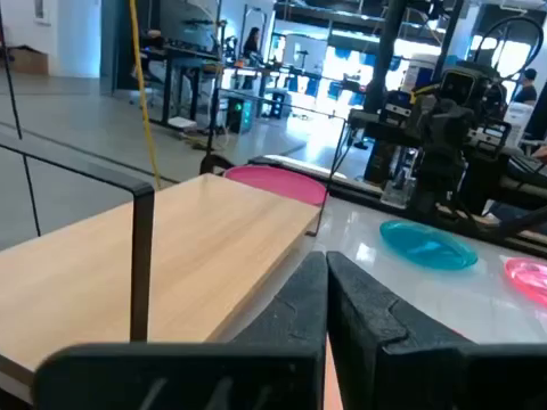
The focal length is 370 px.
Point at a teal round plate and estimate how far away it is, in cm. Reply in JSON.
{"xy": [423, 244], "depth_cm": 60.8}
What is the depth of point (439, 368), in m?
0.04
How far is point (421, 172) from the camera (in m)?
0.69
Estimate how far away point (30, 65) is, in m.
5.36
